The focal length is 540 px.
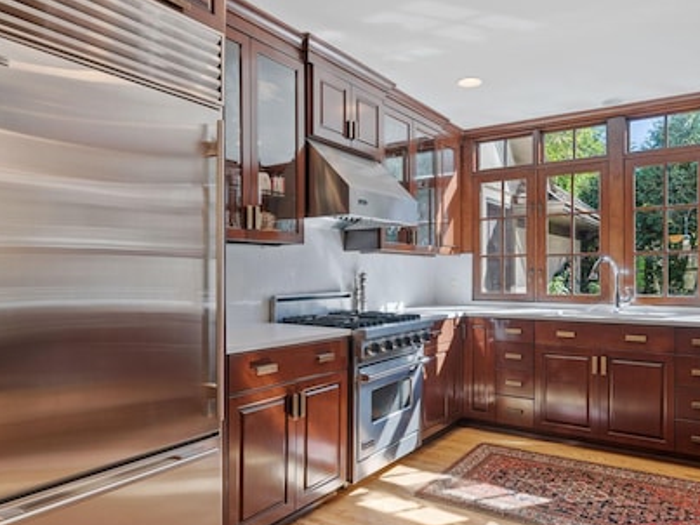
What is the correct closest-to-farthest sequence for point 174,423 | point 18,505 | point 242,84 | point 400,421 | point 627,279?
point 18,505 < point 174,423 < point 242,84 < point 400,421 < point 627,279

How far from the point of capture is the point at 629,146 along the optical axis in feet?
14.1

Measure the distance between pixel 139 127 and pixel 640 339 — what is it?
3237 millimetres

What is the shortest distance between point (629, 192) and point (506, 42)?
1.89 m

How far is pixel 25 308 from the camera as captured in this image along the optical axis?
155 cm

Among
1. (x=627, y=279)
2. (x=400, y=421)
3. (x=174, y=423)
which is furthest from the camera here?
(x=627, y=279)

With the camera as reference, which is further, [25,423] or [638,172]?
[638,172]

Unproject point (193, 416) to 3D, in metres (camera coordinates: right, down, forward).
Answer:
(-0.58, 0.58, 2.03)

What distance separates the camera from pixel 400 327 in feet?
10.9

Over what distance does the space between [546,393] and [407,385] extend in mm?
1130

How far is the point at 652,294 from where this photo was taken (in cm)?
418

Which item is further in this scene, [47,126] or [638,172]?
[638,172]

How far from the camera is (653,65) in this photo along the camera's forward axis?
341 centimetres

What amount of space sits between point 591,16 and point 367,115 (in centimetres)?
146

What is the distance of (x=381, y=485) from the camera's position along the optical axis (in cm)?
308

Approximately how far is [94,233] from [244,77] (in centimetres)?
137

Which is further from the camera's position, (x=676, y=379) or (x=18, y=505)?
(x=676, y=379)

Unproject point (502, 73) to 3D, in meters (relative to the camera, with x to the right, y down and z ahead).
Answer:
(1.02, -1.24, 3.60)

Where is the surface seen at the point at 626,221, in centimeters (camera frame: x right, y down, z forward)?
(222, -32, 428)

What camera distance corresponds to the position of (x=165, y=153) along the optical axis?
6.40ft

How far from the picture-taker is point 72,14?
1700 millimetres

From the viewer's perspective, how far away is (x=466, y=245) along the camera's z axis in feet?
16.3

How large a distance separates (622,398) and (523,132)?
2.42 m
